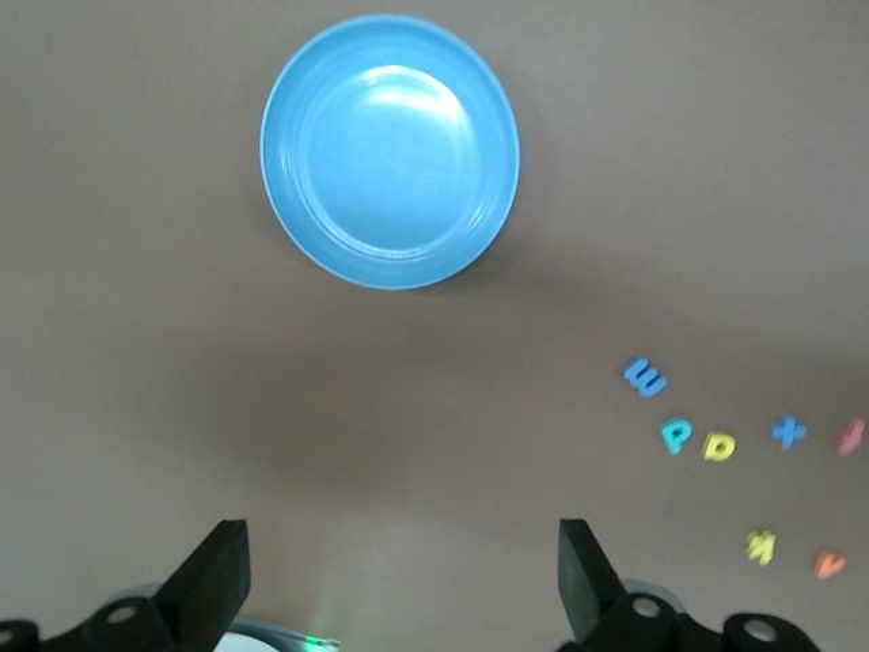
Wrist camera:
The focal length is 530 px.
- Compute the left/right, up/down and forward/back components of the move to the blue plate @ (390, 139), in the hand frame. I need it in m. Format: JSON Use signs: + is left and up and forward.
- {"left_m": 0.027, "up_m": 0.189, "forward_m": 0.258}
